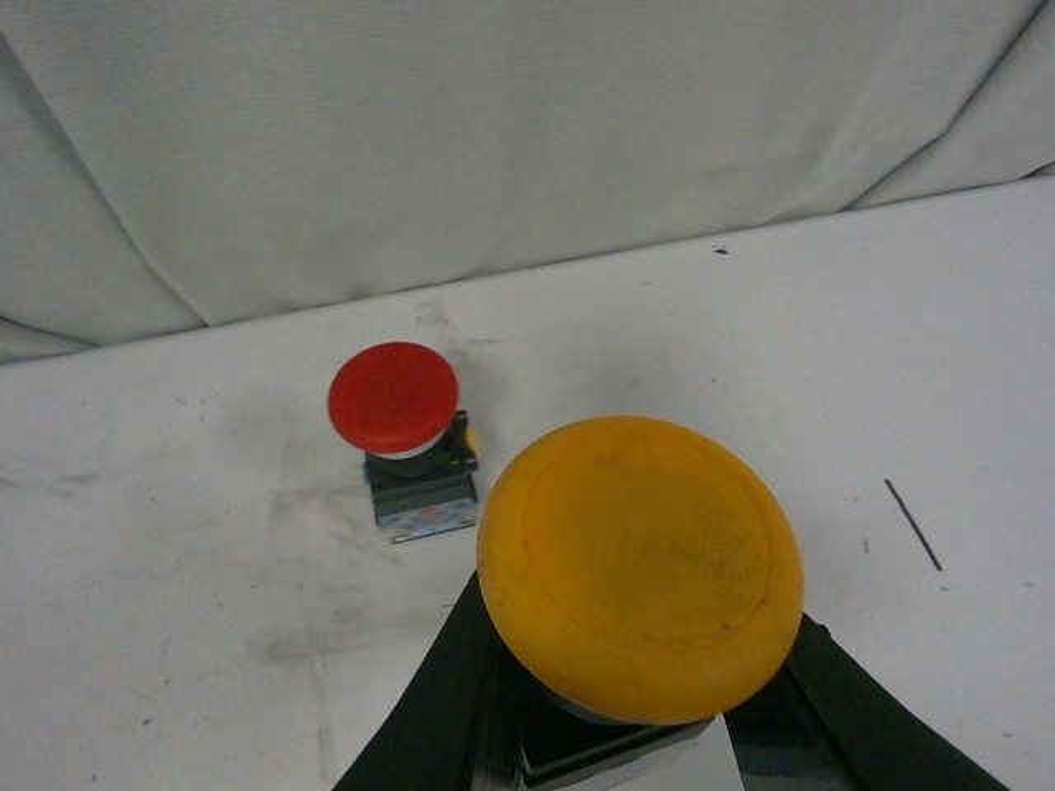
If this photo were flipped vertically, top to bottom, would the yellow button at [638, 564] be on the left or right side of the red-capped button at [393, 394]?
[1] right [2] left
[1]
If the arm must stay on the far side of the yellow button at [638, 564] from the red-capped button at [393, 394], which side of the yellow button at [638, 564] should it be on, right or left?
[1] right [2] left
[1]
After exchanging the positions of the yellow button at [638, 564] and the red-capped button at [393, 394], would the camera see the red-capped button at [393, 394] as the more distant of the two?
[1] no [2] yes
[1]
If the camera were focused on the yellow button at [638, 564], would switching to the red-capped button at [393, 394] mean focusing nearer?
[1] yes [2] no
[2]
